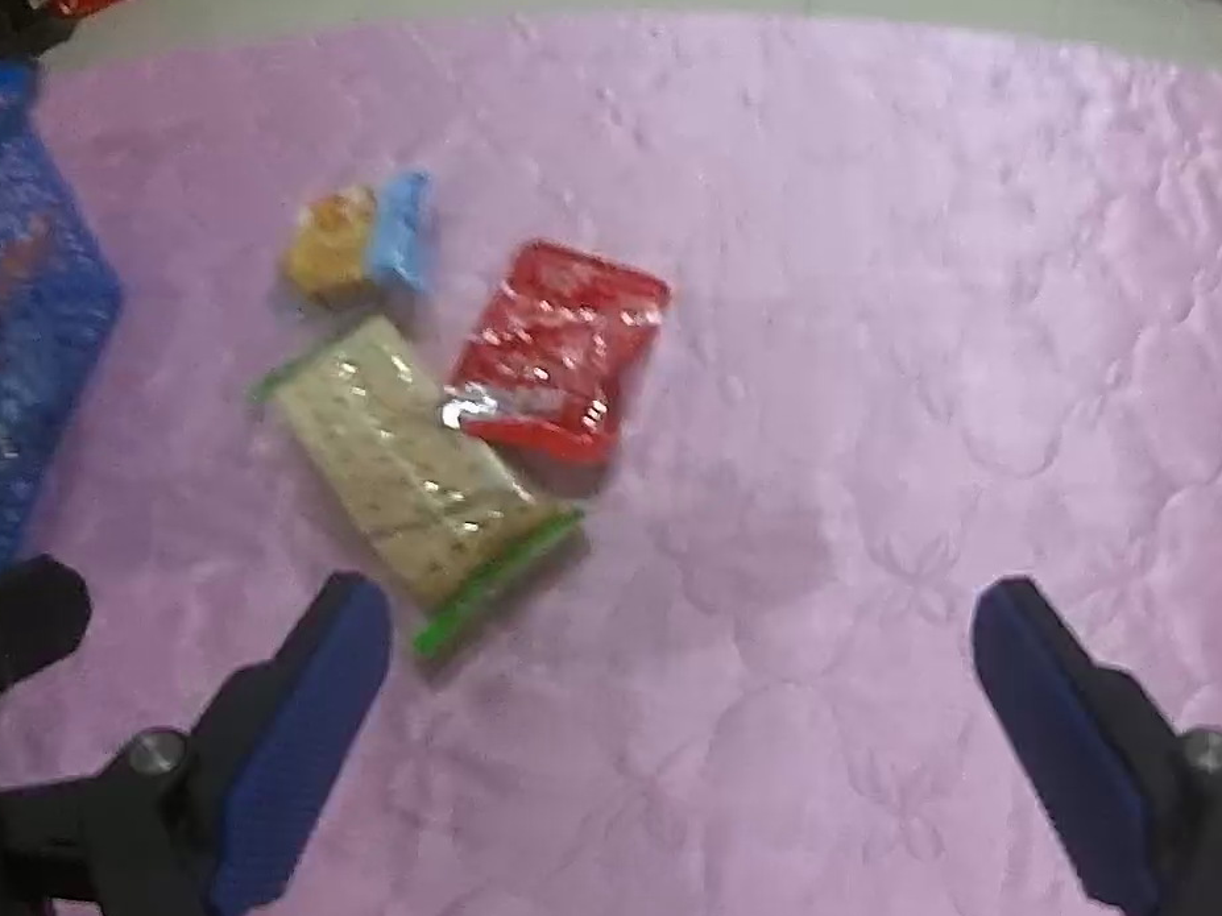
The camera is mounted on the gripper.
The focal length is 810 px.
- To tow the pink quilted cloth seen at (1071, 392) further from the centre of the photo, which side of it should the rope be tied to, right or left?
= right
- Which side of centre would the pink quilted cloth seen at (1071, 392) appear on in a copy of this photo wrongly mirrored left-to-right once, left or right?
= left
